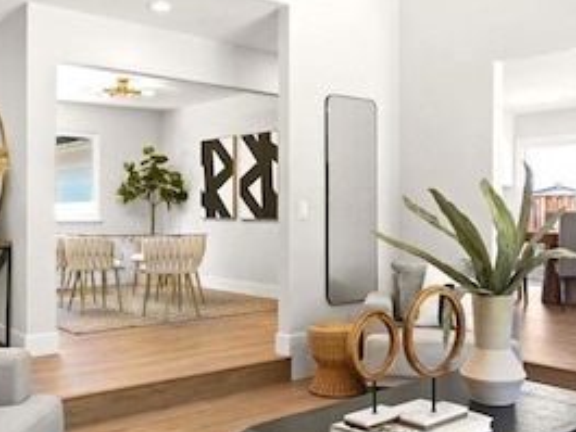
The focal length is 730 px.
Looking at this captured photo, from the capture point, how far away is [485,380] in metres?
2.56

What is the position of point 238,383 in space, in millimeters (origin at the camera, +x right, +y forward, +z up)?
(-308, 4614, -1045)

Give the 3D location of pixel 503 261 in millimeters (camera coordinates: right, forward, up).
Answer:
(739, 2478, -155)

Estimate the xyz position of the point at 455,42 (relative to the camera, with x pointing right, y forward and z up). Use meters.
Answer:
(1.23, 5.28, 1.28)

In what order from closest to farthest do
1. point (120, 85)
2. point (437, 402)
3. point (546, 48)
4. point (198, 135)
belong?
point (437, 402) → point (546, 48) → point (120, 85) → point (198, 135)

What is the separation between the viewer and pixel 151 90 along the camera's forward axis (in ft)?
26.4

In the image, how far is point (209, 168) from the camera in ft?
29.1

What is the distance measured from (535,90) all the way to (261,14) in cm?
422

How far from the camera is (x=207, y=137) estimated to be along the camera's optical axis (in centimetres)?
892

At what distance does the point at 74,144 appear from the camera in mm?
9291

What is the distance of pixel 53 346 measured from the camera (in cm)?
501

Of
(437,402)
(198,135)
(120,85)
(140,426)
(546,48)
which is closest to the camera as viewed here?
(437,402)

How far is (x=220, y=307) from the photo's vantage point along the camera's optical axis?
7.22 metres

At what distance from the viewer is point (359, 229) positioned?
17.5 feet

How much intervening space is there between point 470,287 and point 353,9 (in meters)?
3.27

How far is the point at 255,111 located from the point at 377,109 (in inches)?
115

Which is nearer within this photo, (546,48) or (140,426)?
(140,426)

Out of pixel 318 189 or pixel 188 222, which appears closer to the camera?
pixel 318 189

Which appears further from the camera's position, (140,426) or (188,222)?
(188,222)

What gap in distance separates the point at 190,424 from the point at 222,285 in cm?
480

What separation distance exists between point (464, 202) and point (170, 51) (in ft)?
8.39

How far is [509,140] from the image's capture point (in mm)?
9991

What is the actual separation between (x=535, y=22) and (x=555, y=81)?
113 inches
